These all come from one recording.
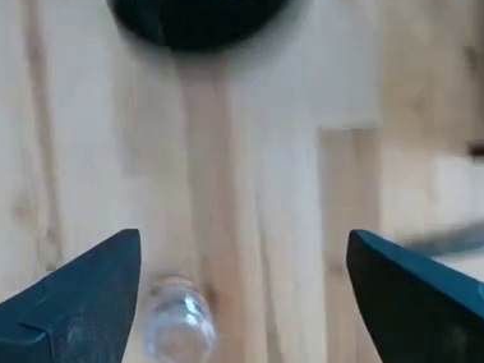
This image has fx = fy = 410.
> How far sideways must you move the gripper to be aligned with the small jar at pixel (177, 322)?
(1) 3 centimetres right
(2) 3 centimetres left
2
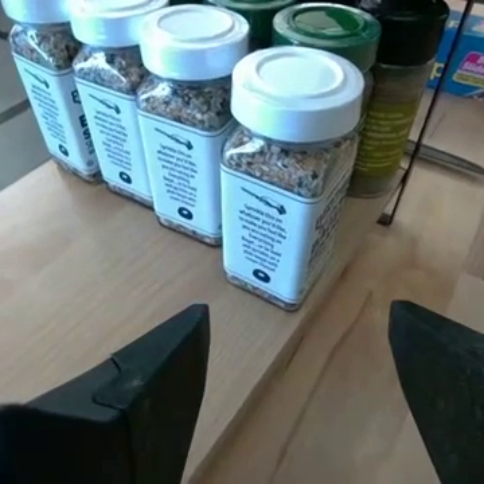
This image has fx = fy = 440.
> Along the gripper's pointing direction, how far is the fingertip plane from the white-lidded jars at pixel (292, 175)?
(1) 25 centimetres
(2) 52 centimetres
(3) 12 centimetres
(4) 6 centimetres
4
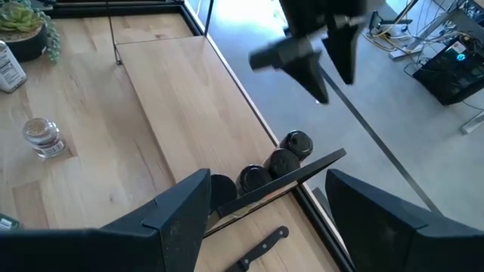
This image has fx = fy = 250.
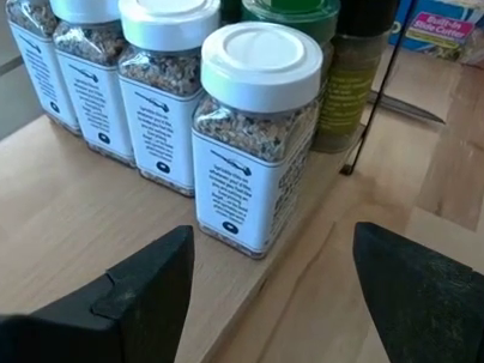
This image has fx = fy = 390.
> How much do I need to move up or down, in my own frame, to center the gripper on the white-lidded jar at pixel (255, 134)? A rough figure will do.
2 centimetres up.
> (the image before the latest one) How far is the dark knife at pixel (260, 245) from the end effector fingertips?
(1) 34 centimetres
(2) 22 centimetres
1
